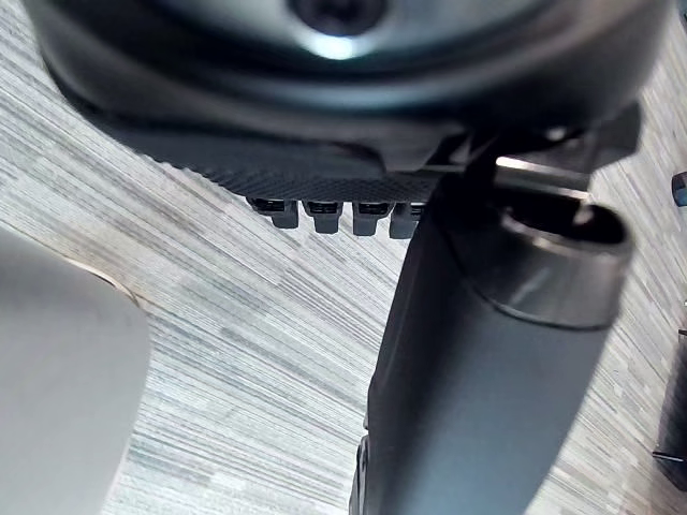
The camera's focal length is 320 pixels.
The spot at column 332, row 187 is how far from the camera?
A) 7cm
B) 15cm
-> A
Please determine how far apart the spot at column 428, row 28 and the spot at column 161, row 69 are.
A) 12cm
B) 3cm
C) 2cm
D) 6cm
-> B
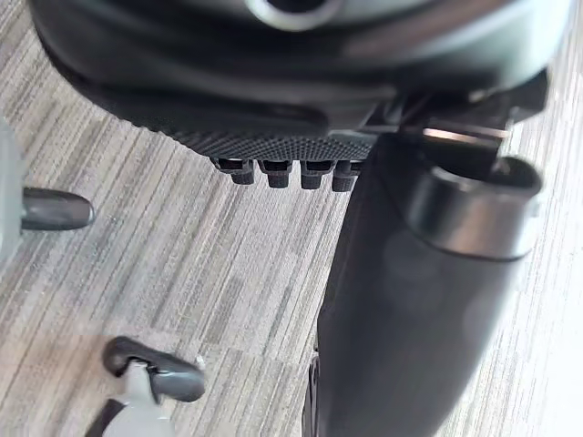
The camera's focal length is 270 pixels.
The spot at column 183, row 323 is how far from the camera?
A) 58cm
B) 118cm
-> A
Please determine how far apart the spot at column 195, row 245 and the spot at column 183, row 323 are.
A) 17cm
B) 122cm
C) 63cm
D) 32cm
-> A
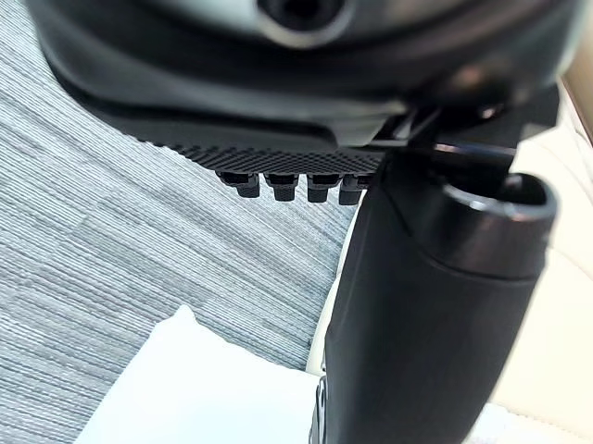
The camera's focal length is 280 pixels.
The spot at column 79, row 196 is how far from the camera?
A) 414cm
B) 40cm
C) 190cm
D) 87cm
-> B
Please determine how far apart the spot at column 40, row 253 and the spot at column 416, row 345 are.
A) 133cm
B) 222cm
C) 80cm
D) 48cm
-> D
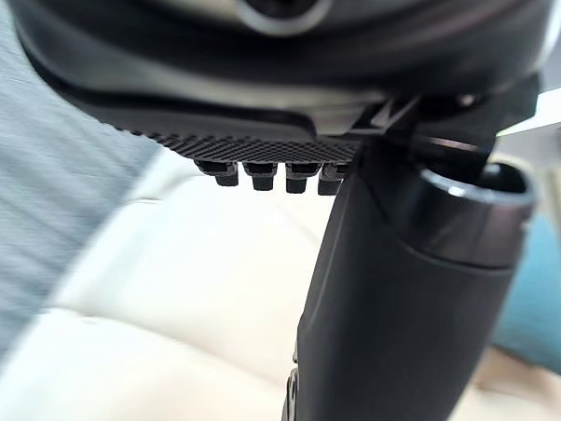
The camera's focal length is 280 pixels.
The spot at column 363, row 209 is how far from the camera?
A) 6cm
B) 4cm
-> A
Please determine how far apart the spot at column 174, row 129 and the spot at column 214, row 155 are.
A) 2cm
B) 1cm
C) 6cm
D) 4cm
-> A
